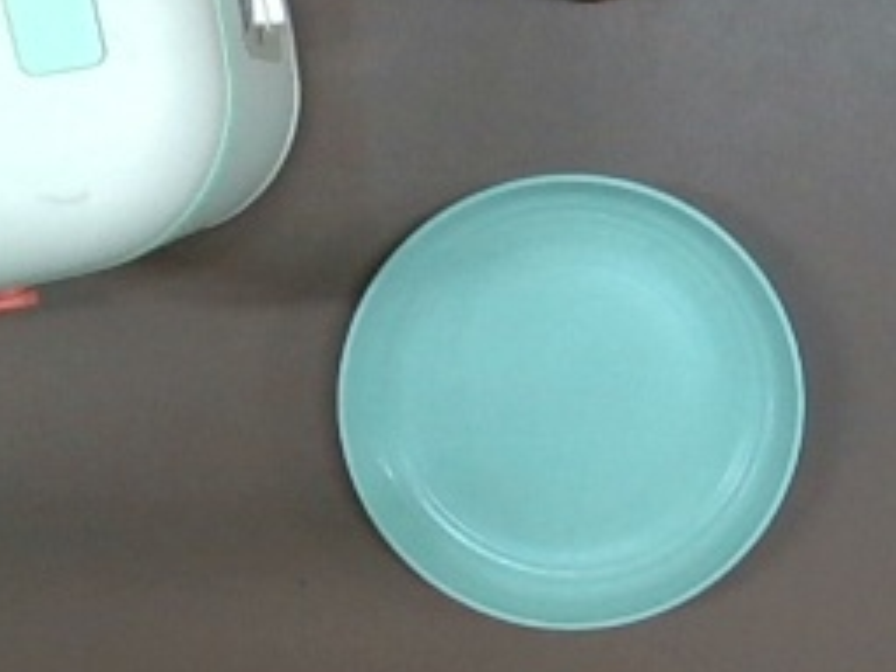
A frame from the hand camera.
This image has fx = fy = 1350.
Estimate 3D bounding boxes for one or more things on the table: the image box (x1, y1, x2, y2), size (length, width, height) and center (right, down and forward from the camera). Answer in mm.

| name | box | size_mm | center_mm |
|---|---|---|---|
| turquoise plate | [340, 175, 805, 630] | [194, 193, 18] | [54, 30, 587] |

